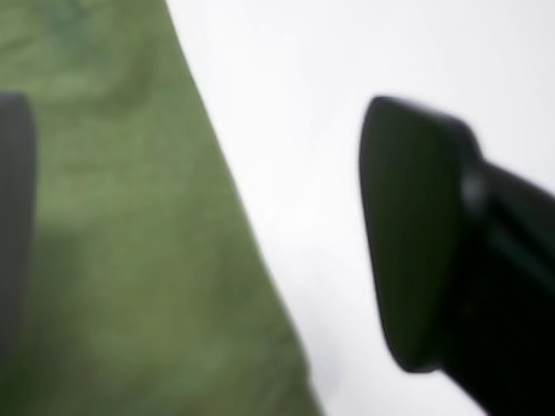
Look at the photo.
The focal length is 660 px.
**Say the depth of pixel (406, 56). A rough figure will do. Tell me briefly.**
Around 27 cm.

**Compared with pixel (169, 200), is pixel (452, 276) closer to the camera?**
Yes.

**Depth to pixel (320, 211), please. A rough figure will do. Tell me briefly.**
Estimated at 25 cm.

